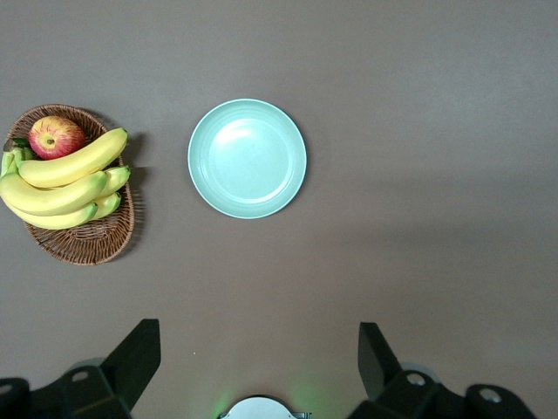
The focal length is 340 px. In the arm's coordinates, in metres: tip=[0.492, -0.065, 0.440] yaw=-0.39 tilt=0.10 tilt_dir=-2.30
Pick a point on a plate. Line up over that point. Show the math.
Plate: pixel (247, 150)
Where the gripper would land: (283, 204)
Gap right in the picture ~ -0.061 m
Gap up in the picture ~ 0.093 m
Picture right, in the arm's axes = (cos(yaw), sin(yaw)) = (cos(-0.39), sin(-0.39)) = (0.925, -0.380)
Picture up, in the arm's axes = (-sin(yaw), cos(yaw)) = (0.380, 0.925)
Move = gap right * picture right + gap up * picture up = -0.061 * (0.925, -0.380) + 0.093 * (0.380, 0.925) = (-0.021, 0.109) m
New position = tip + move = (0.492, -0.065) + (-0.021, 0.109) = (0.471, 0.044) m
Distance to move = sqrt((-0.021)**2 + 0.109**2) = 0.111 m
Already lined up (within 0.02 m)? 0.111 >= 0.02, so no
